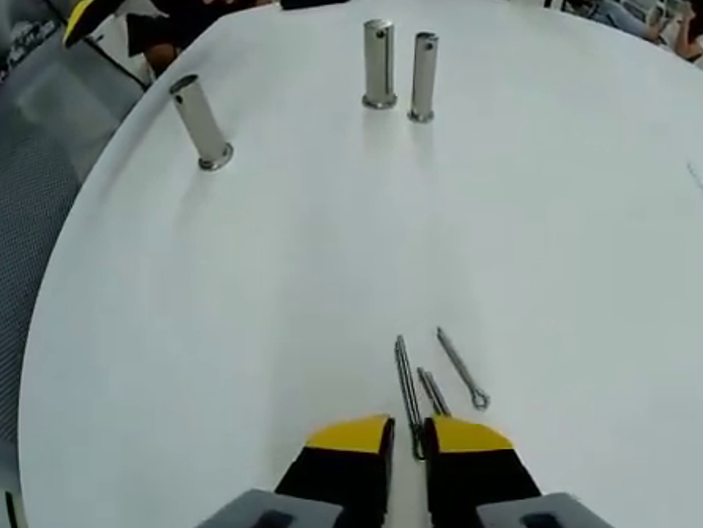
Q: Estimate the distance between the camera and point 159,131.
A: Close to 24.8 cm.
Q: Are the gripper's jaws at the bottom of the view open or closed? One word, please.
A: Open
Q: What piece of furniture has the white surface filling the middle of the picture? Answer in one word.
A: Table
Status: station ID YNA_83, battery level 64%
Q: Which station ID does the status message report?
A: YNA_83
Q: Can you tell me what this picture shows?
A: A gripper with black and yellow fingertips is held over a white table with three upright metal cylinders towards the back and a few thin metal pins lying near its jaws.
